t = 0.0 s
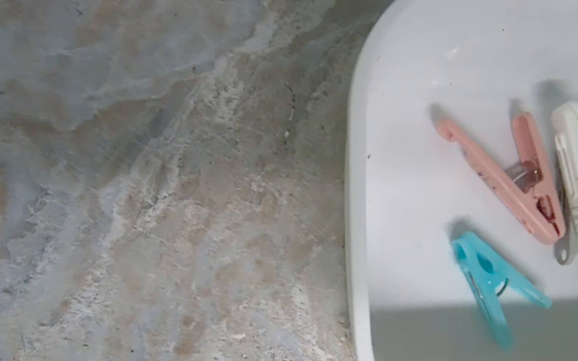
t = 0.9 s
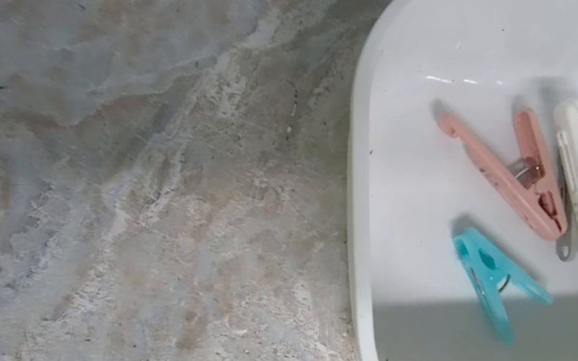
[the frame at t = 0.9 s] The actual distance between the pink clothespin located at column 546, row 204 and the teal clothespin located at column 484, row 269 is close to 46 millimetres.
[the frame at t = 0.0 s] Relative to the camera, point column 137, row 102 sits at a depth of 231 millimetres.
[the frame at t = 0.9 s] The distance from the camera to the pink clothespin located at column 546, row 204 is 232 millimetres.
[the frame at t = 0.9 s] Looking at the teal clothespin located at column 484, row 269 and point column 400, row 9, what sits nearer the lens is point column 400, row 9.
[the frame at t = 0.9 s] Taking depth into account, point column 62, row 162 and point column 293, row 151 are 94 millimetres apart.
